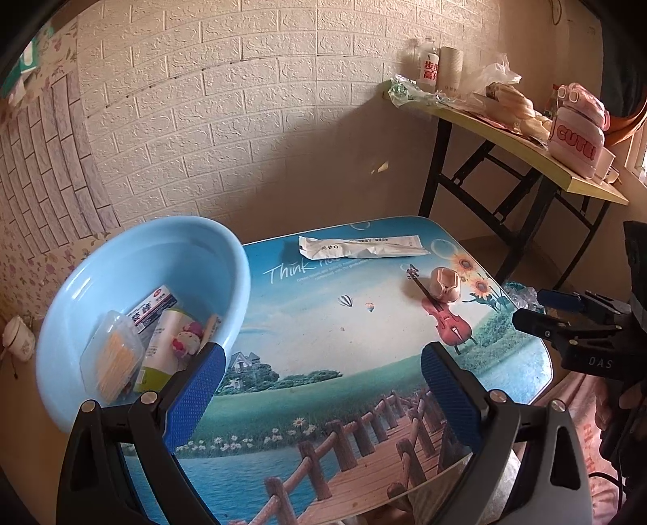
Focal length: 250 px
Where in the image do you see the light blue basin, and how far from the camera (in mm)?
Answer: 134,282, 245mm
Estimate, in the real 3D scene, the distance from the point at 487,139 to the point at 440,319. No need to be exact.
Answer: About 328mm, straight-line.
